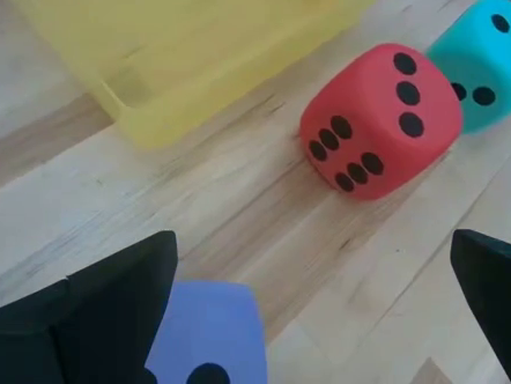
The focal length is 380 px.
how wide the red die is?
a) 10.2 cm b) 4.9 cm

a

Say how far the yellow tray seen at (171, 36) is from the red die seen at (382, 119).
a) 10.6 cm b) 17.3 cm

b

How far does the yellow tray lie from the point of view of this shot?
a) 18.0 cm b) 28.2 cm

b

